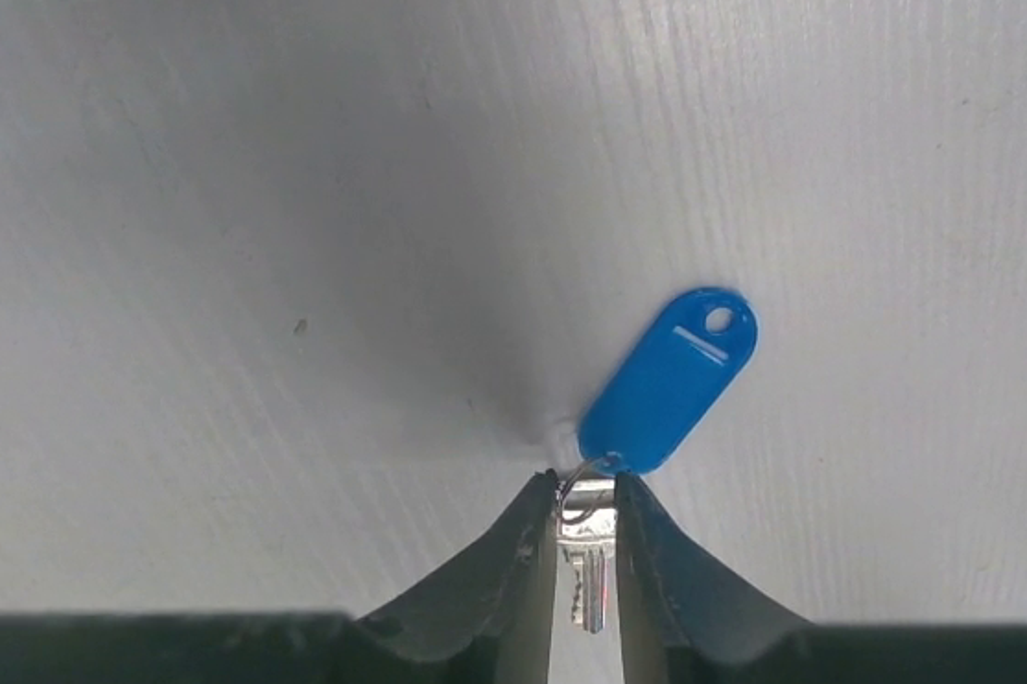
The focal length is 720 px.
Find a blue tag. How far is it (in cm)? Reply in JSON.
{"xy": [701, 340], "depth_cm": 14.7}
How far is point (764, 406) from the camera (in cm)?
16.0
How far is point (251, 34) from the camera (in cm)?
10.9
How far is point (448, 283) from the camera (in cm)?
13.4
